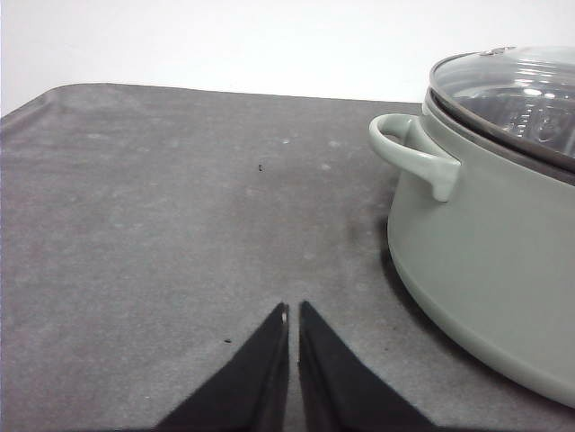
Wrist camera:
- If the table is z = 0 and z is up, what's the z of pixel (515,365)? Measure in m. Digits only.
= 0.034
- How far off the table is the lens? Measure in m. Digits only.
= 0.211
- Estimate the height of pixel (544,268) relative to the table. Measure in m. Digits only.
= 0.095
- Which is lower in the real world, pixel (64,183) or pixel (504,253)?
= pixel (64,183)
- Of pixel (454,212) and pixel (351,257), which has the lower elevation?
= pixel (351,257)
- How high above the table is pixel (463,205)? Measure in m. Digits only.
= 0.105
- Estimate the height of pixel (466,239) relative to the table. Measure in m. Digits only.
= 0.088
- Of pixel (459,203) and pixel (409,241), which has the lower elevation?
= pixel (409,241)
